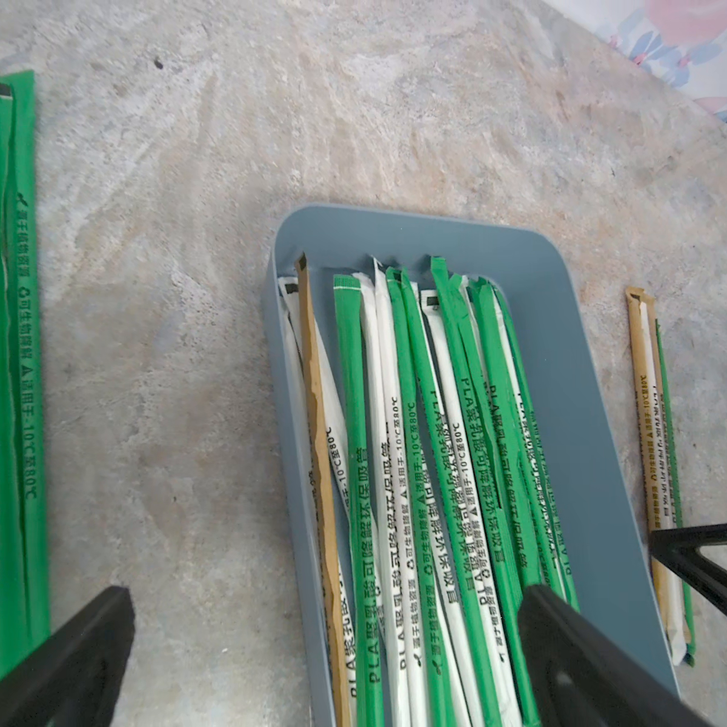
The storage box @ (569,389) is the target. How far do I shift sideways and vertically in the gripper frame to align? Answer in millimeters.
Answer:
right by 137 mm, down by 29 mm
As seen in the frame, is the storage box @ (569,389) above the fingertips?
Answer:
yes
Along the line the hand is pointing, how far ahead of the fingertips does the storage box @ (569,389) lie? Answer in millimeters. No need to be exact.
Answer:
around 142 mm
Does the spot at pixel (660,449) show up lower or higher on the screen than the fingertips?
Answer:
higher
